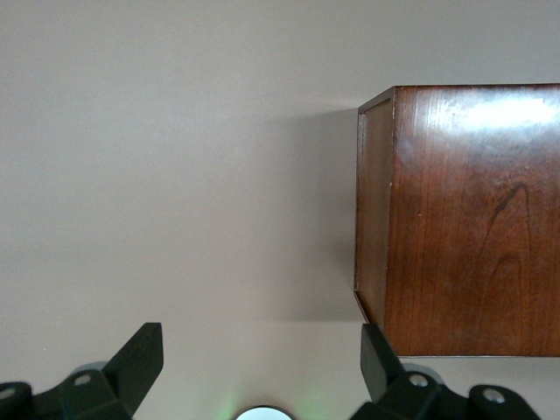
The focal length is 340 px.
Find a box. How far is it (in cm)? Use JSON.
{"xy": [464, 219], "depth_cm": 41.0}
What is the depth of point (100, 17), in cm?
57.4
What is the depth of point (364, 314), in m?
0.56
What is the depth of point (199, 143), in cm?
60.9
